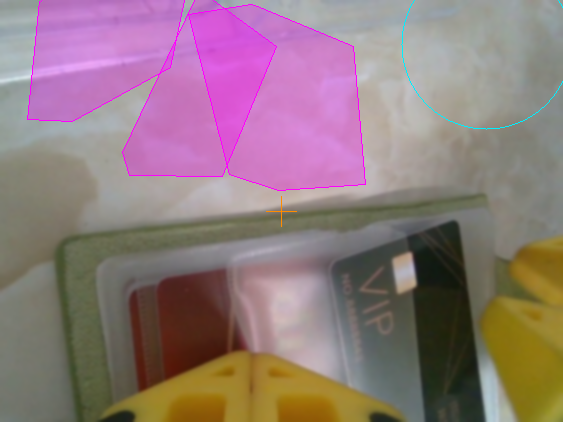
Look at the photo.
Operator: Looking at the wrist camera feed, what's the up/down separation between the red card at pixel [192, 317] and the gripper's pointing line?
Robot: Up: 1.6 centimetres
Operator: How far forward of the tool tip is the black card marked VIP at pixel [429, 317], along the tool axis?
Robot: 2.4 centimetres
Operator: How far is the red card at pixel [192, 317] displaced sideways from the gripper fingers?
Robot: Left: 1.4 centimetres
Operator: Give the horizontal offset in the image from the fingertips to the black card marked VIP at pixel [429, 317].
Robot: Right: 5.4 centimetres
